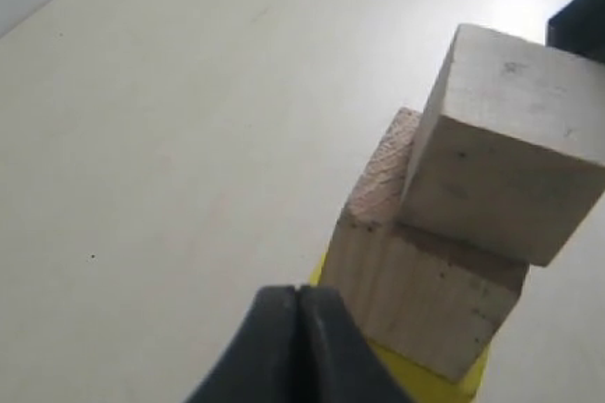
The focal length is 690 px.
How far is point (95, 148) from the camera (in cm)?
43.1
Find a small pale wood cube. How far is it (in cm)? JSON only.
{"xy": [514, 158], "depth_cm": 15.5}
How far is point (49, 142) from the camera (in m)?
0.429
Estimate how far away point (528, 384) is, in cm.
37.0
